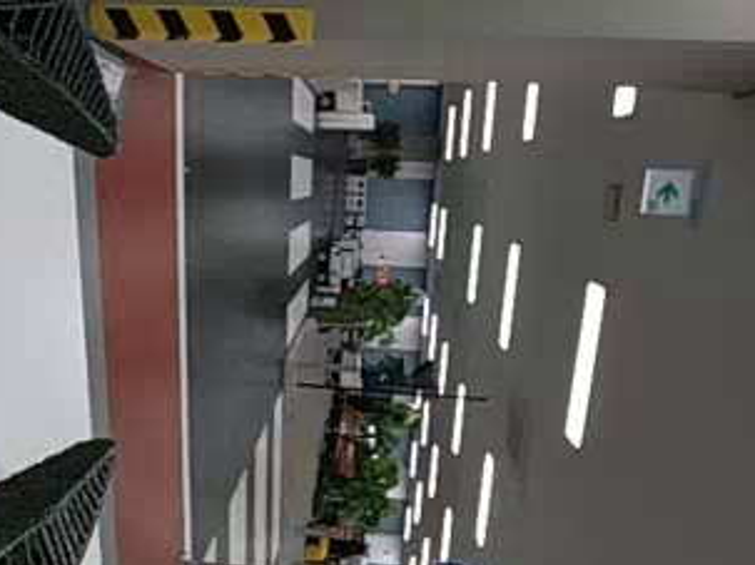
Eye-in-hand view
[request] Please work out how wide the sign at pixel (669, 182) is. Measure in meters. Number only.
[reply] 0.23
